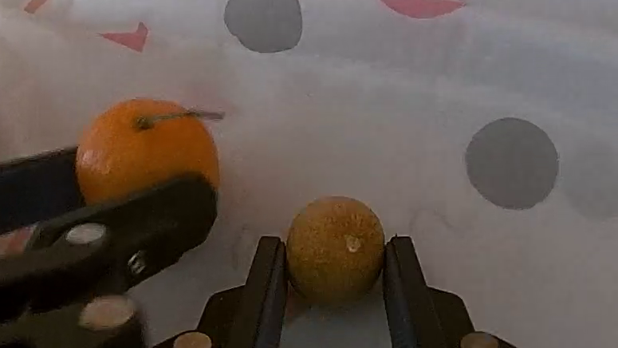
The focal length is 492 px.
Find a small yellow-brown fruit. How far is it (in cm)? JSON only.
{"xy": [336, 248], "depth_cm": 10.7}
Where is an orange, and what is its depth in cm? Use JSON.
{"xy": [145, 149], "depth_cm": 11.8}
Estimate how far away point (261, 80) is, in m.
0.17
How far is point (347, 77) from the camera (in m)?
0.17
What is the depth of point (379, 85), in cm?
16.5
